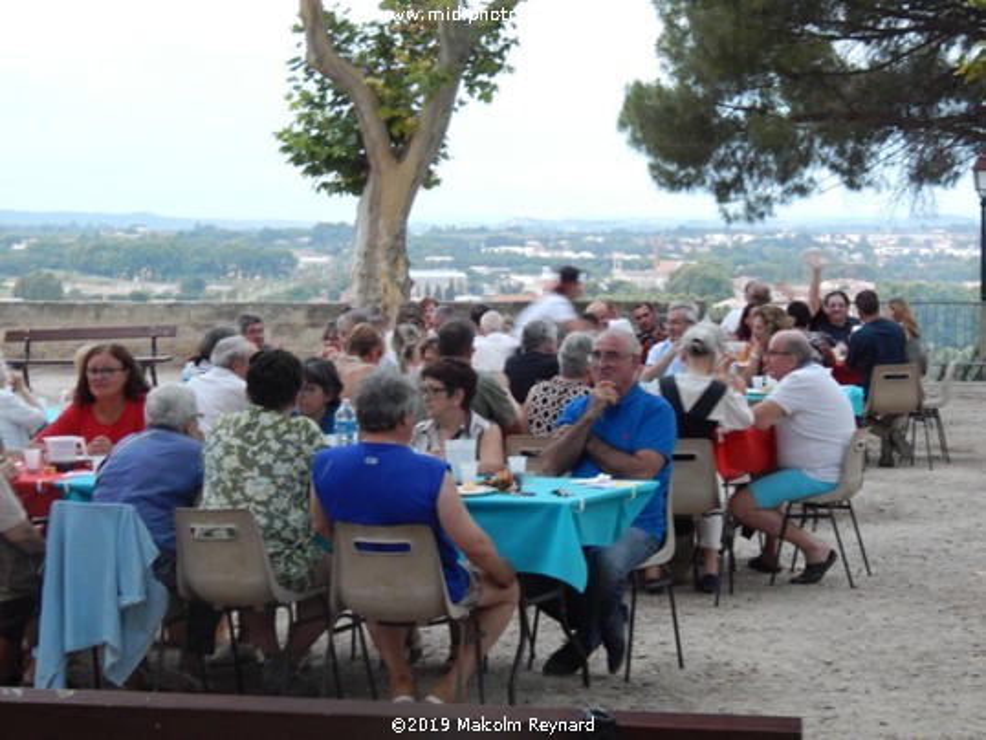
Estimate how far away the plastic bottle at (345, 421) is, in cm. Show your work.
Opposite edges: (343, 398), (346, 444)
True size ≈ 19.5 cm
Size in the image = √((346 − 343)² + (444 − 398)²) = 46 px
Focal length ≈ 1870 px
Distance = focal length × true size ÷ size in the image = 1870 × 19.5 ÷ 46 = 792.7 cm
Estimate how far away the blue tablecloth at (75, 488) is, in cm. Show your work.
Opposite edges: (55, 484), (94, 484)
True size ≈ 14.7 cm
Size in the image = 94 − 55 = 39 px
Distance = focal length × true size ÷ size in the image = 1870 × 14.7 ÷ 39 = 704.8 cm
